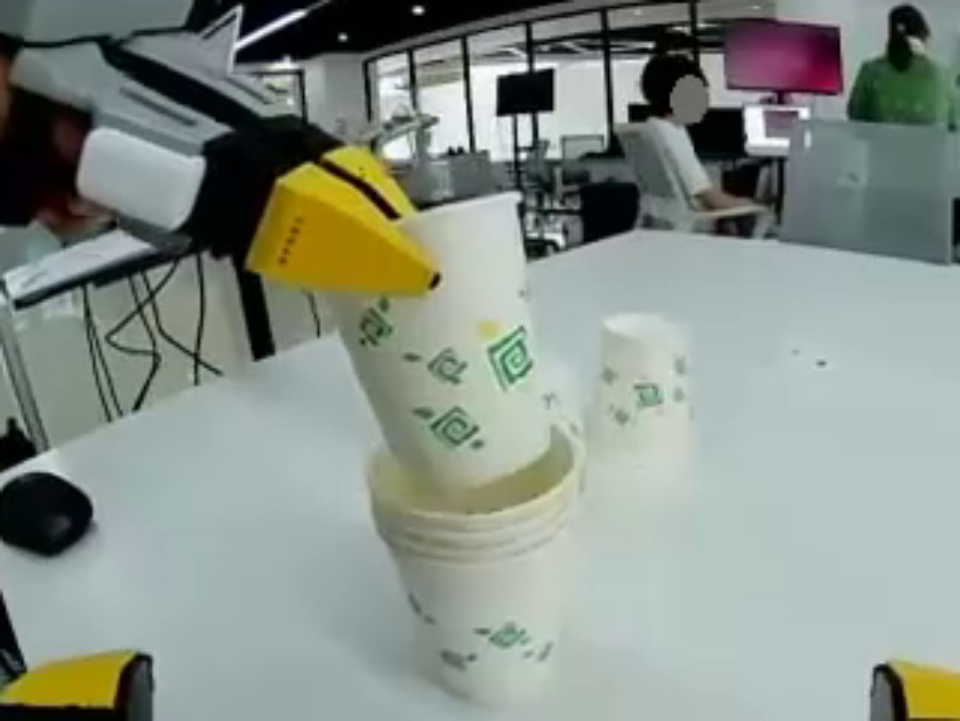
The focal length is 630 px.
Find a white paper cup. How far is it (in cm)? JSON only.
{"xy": [644, 402], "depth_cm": 38.2}
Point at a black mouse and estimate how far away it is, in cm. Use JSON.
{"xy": [40, 507], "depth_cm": 33.9}
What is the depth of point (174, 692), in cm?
23.1
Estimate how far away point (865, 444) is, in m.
0.389
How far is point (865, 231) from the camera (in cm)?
134.0
